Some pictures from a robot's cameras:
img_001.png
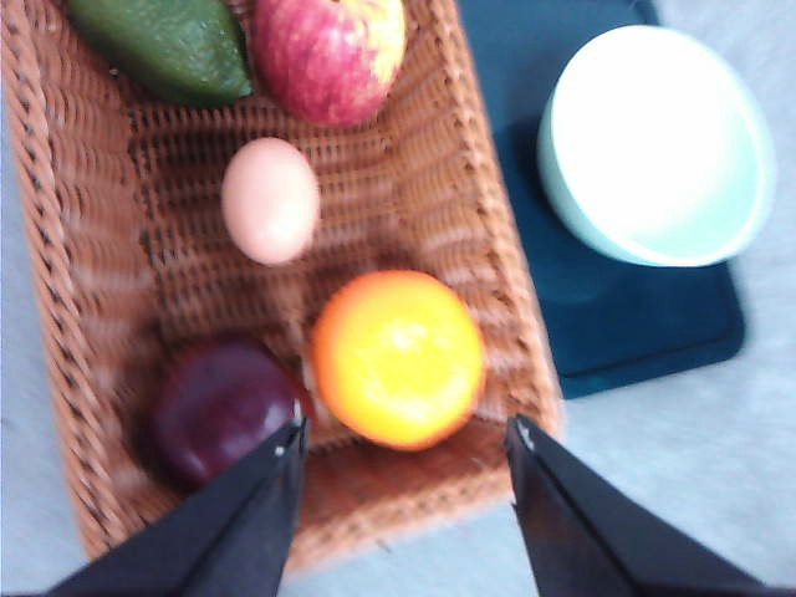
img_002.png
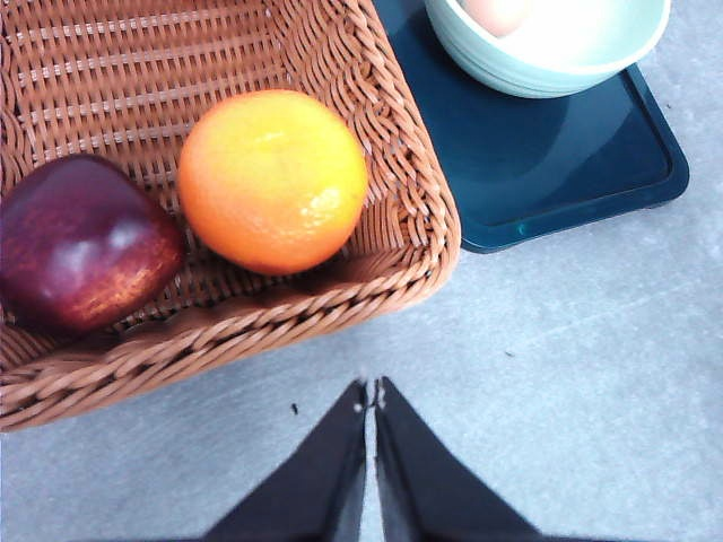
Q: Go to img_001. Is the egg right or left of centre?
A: left
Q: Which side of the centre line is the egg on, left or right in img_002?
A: right
